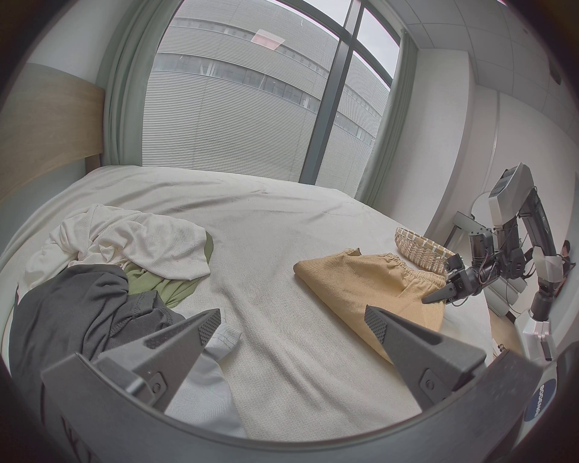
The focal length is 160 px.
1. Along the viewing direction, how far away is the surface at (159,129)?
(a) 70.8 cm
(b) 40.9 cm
(a) 70.8 cm
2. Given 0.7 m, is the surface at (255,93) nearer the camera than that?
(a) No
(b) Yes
(a) No
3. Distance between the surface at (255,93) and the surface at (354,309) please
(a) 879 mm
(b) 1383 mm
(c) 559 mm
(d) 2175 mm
(b) 1383 mm
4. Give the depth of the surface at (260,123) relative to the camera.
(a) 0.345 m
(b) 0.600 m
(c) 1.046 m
(c) 1.046 m
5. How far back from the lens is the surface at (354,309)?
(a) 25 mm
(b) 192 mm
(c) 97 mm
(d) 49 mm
(b) 192 mm
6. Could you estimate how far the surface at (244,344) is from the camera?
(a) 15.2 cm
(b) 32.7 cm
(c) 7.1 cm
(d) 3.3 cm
(a) 15.2 cm
